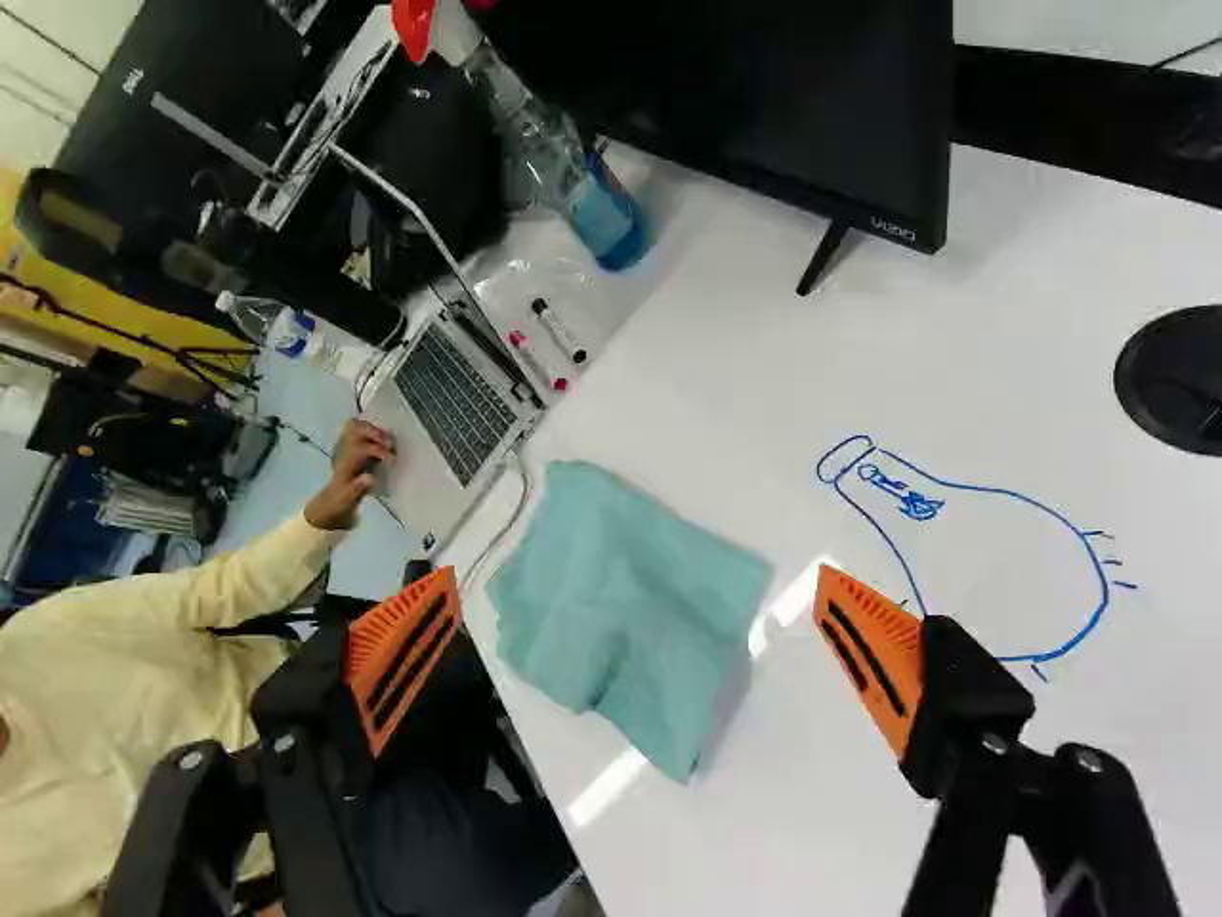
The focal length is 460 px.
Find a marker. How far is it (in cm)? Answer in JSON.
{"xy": [548, 319], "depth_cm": 52.5}
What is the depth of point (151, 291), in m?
0.96
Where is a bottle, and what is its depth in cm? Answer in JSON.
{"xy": [273, 325], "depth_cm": 63.9}
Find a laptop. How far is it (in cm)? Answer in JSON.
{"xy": [455, 411], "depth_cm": 56.7}
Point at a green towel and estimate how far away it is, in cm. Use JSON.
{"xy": [625, 606], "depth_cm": 34.4}
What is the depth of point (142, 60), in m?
1.04
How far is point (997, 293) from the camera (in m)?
0.30
